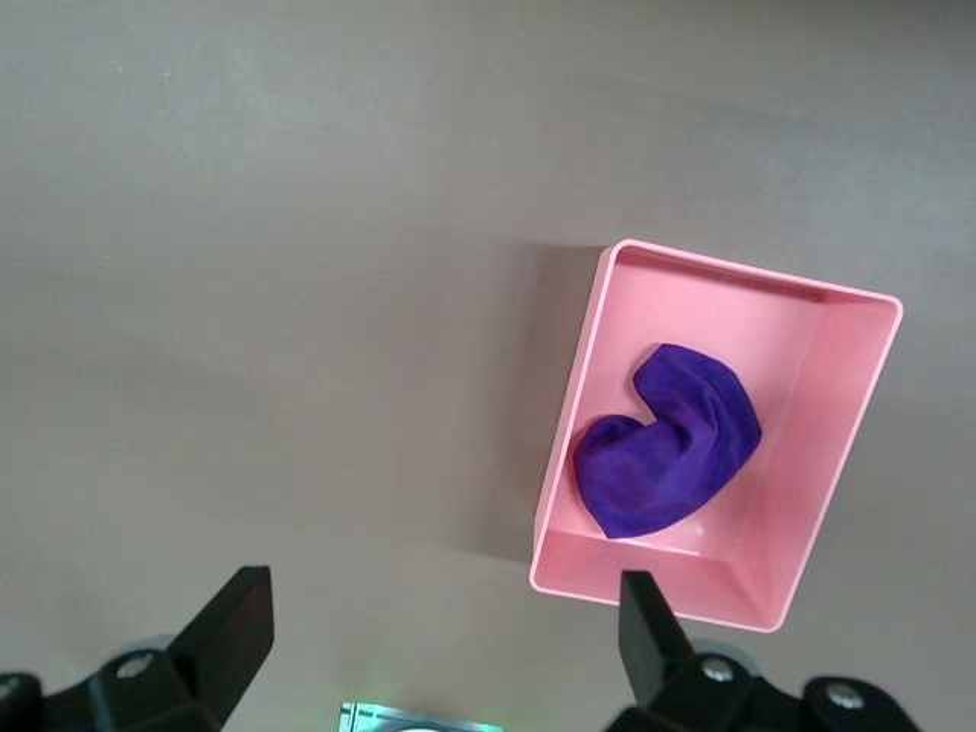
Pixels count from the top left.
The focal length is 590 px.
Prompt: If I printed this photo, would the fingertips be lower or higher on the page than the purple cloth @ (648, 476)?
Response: lower

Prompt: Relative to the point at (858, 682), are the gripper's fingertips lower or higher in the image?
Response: higher

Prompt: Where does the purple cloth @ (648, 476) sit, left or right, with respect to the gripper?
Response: right

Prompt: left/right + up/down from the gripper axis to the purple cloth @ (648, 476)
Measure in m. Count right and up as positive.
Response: 0.164, -0.089

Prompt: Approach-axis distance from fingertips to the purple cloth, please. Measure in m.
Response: 0.388

